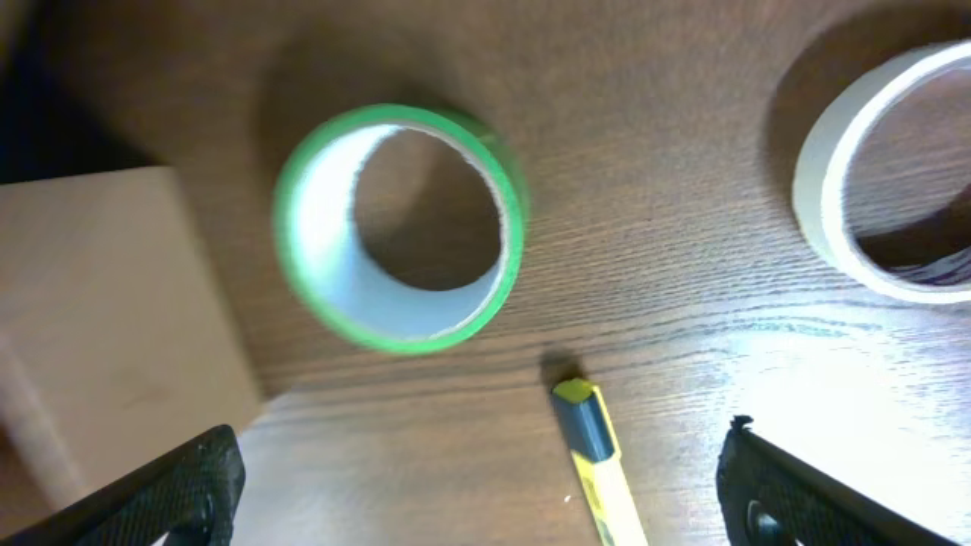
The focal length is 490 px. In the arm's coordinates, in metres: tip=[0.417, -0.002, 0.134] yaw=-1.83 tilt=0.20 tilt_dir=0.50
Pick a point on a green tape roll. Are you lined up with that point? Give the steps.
Green tape roll: pixel (396, 317)
Going straight down, the gripper lands at: (524, 265)
Error right in the image ≈ -0.051 m
Error up in the image ≈ -0.017 m
Image right, in the arm's axes = (cos(yaw), sin(yaw)) = (cos(-1.83), sin(-1.83)) = (-0.256, -0.967)
Image up, in the arm's axes = (-sin(yaw), cos(yaw)) = (0.967, -0.256)
Move = error right × image right + error up × image up = -0.051 × (-0.256, -0.967) + (-0.017) × (0.967, -0.256) = (-0.003, 0.054) m
Goal = tip + move = (0.417, -0.002) + (-0.003, 0.054) = (0.414, 0.052) m
Length of the move = √((-0.003)² + 0.054²) = 0.054 m
Lined up (within 0.02 m)? 0.054 ≥ 0.02, so no
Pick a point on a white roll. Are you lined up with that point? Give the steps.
White roll: pixel (935, 282)
Going straight down, the gripper lands at: (524, 265)
Error right in the image ≈ 0.158 m
Error up in the image ≈ 0.004 m
Image right, in the arm's axes = (cos(yaw), sin(yaw)) = (cos(-1.83), sin(-1.83)) = (-0.256, -0.967)
Image up, in the arm's axes = (-sin(yaw), cos(yaw)) = (0.967, -0.256)
Move = error right × image right + error up × image up = 0.158 × (-0.256, -0.967) + 0.004 × (0.967, -0.256) = (-0.037, -0.154) m
Goal = tip + move = (0.417, -0.002) + (-0.037, -0.154) = (0.380, -0.156) m
Length of the move = √((-0.037)² + (-0.154)²) = 0.158 m
Lined up (within 0.02 m)? 0.158 ≥ 0.02, so no
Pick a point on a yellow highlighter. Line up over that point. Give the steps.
Yellow highlighter: pixel (578, 401)
Going straight down, the gripper lands at: (524, 265)
Error right in the image ≈ 0.027 m
Error up in the image ≈ -0.057 m
Image right, in the arm's axes = (cos(yaw), sin(yaw)) = (cos(-1.83), sin(-1.83)) = (-0.256, -0.967)
Image up, in the arm's axes = (-sin(yaw), cos(yaw)) = (0.967, -0.256)
Move = error right × image right + error up × image up = 0.027 × (-0.256, -0.967) + (-0.057) × (0.967, -0.256) = (-0.062, -0.012) m
Goal = tip + move = (0.417, -0.002) + (-0.062, -0.012) = (0.355, -0.014) m
Length of the move = √((-0.062)² + (-0.012)²) = 0.063 m
Lined up to begin with (within 0.02 m)? 0.063 ≥ 0.02, so no
